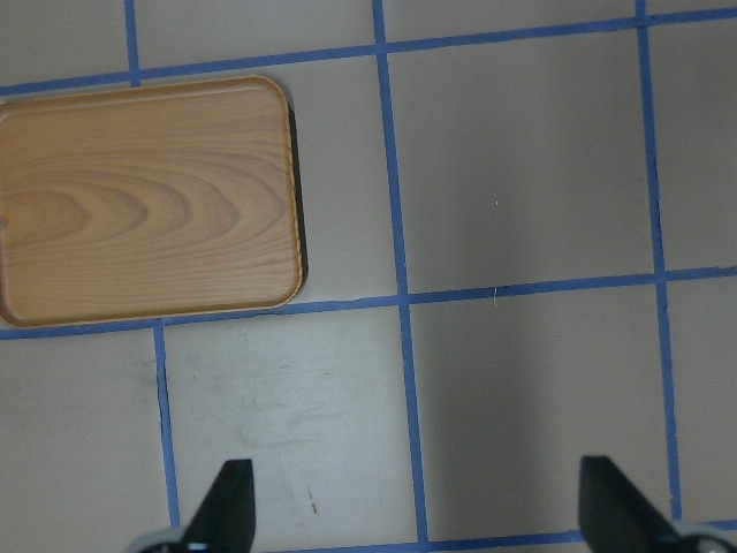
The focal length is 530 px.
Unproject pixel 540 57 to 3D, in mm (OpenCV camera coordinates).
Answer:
(158, -206, 503)

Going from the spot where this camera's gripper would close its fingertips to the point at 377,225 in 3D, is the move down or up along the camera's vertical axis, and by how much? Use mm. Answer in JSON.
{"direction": "up", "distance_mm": 107}

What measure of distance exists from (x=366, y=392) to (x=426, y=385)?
58 mm

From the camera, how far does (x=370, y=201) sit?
20.17 inches

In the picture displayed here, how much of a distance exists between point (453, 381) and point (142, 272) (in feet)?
1.05

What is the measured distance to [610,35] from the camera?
49.9 cm

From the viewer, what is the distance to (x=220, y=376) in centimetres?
52.1

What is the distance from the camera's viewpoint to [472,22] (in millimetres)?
505

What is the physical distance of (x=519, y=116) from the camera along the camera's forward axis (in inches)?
19.86

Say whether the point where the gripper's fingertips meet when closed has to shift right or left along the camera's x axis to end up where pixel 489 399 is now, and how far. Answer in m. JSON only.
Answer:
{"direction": "right", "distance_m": 0.100}

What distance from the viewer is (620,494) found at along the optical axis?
4.88 inches

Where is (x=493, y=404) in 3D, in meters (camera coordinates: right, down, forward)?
(0.115, 0.124, 0.509)

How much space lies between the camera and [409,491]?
0.51 meters

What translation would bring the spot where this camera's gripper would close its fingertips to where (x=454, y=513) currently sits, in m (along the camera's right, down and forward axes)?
(0.066, 0.170, 0.352)

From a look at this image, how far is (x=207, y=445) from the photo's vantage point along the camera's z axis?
523 mm

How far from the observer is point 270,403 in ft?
1.70

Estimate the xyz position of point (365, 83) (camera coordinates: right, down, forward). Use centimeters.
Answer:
(-0.8, -18.4, 51.1)

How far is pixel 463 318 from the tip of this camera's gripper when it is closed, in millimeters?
357

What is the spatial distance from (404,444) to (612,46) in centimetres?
42.5

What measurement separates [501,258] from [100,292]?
1.287 ft

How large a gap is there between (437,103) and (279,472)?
38.9 cm

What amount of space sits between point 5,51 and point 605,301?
0.64 meters
